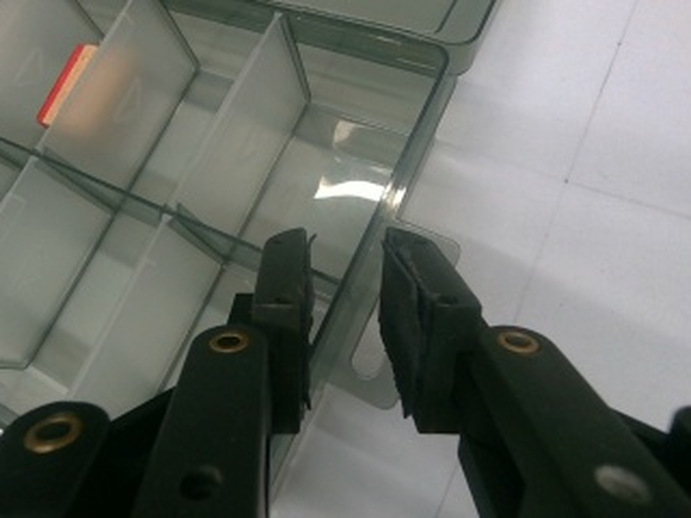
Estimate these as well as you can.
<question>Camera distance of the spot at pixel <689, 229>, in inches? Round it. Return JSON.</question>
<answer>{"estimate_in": 6}</answer>
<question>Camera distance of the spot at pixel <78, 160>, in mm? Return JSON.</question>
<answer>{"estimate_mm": 140}</answer>
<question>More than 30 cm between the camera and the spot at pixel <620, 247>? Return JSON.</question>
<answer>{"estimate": false}</answer>
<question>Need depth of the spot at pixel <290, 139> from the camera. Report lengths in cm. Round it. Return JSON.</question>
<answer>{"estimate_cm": 16}</answer>
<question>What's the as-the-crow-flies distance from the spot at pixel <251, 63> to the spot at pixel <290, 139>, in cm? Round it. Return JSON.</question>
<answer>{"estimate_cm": 4}</answer>
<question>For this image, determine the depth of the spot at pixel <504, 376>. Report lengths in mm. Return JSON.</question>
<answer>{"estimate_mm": 63}</answer>
